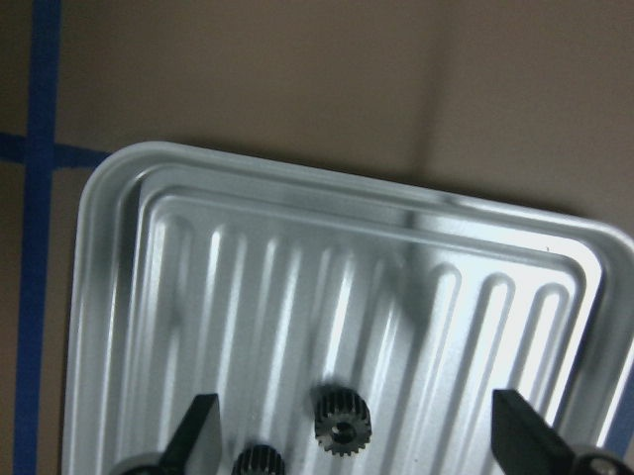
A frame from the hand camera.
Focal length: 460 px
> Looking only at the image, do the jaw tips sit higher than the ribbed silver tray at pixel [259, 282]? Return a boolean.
False.
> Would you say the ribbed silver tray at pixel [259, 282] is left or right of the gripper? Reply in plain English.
Aligning the TCP with the ribbed silver tray at pixel [259, 282] requires a shift to the left.
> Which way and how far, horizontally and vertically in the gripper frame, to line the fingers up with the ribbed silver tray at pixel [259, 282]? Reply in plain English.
To center the ribbed silver tray at pixel [259, 282] on the tool axis, the gripper moves 0.034 m left and 0.042 m up.
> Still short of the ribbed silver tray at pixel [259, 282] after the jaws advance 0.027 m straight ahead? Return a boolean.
false
